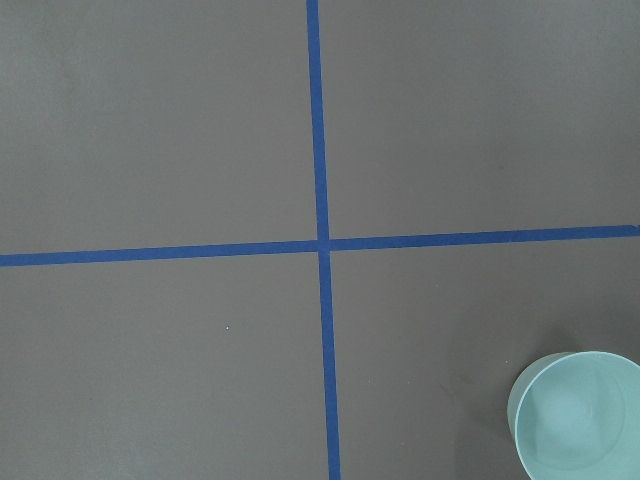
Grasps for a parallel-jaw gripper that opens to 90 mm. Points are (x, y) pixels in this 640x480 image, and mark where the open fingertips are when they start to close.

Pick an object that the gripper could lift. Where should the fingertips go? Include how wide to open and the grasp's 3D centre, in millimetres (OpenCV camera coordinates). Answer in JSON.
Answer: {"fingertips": [[509, 358], [538, 382]], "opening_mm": 32, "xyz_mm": [170, 107, 386]}

